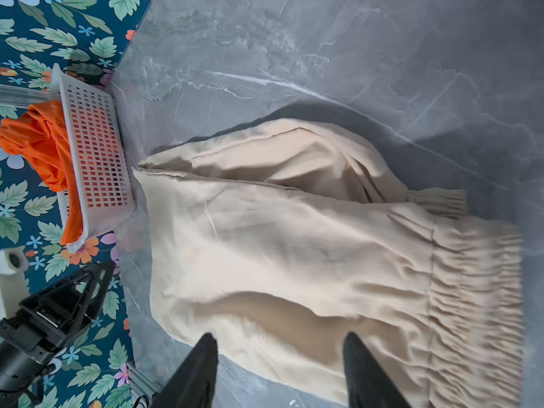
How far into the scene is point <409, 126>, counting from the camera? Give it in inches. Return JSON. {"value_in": 7.2}
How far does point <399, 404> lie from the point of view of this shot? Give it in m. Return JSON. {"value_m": 0.064}
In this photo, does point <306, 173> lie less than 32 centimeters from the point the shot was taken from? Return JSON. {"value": true}
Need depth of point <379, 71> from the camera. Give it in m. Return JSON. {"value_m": 0.193}
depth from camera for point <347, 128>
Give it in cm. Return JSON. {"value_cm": 21.5}
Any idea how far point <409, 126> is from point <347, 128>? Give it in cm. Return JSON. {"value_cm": 4.8}
